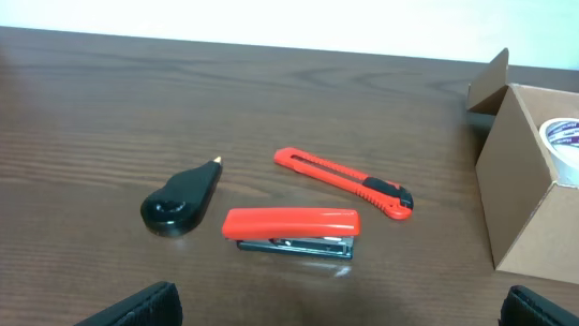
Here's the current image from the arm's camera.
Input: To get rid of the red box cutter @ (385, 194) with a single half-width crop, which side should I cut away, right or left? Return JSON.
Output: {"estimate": "right"}
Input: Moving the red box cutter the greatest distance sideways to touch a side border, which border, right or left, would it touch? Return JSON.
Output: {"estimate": "left"}
